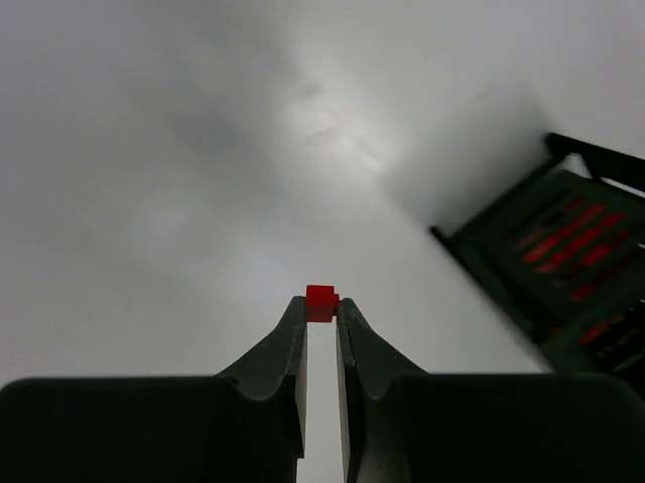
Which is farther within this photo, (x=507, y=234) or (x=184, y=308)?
(x=184, y=308)

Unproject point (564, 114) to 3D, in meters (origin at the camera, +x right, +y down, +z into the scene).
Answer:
(0.160, -0.090, 0.266)

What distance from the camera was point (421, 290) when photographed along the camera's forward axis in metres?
0.31

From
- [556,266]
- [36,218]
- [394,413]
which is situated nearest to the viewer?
[394,413]

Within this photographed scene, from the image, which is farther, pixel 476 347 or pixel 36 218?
pixel 476 347

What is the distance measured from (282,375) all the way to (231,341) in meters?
0.24

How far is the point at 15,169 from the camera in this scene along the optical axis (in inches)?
8.78

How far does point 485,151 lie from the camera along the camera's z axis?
0.27 metres

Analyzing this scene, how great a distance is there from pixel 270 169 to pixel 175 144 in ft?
0.19

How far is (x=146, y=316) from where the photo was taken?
0.28 metres

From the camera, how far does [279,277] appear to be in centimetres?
28.5

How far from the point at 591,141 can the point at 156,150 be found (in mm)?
292

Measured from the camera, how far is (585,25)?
242 mm

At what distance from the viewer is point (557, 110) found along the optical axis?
264 millimetres

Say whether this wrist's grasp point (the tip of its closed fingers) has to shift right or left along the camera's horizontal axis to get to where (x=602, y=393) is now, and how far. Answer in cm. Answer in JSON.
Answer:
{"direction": "right", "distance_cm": 2.6}

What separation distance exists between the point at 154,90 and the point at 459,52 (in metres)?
0.18

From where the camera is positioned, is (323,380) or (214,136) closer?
(214,136)

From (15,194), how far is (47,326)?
0.317ft

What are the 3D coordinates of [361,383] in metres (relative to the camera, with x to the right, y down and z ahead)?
(0.006, 0.025, 0.071)

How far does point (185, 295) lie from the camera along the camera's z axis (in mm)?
279

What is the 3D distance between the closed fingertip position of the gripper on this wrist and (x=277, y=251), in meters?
0.13

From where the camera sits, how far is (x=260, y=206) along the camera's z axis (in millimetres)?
259

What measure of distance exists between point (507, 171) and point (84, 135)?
270 mm

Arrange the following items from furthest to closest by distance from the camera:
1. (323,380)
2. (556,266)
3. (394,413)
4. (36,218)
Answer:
(323,380)
(36,218)
(556,266)
(394,413)

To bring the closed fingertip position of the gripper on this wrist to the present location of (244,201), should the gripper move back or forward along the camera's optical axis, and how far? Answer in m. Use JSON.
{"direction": "forward", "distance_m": 0.107}

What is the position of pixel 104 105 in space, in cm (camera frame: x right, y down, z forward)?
(-12.4, -7.8, 21.6)

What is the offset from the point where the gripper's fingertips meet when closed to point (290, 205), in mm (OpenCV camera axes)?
(-23, -48, 113)
